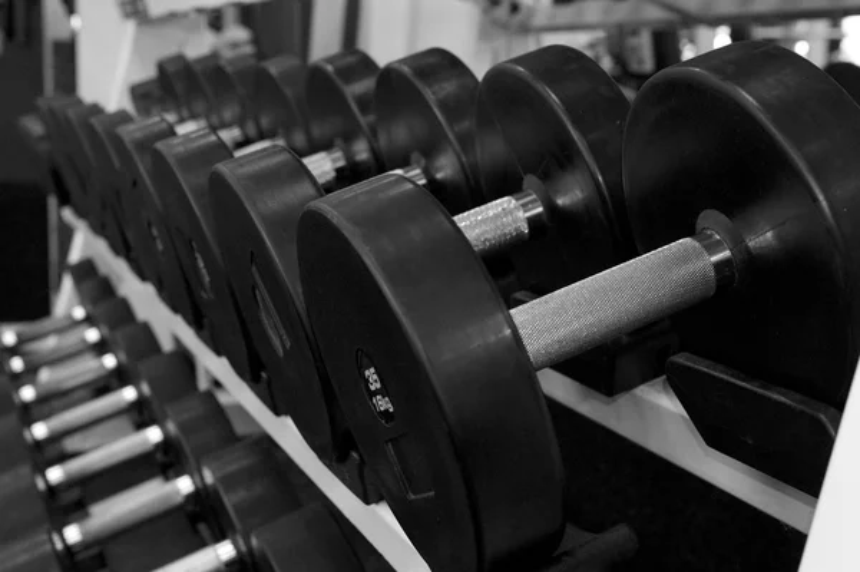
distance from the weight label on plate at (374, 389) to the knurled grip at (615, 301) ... 0.119 metres.
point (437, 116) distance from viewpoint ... 0.792 metres.
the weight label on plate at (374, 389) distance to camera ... 0.585 metres.
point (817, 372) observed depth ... 0.571 metres.
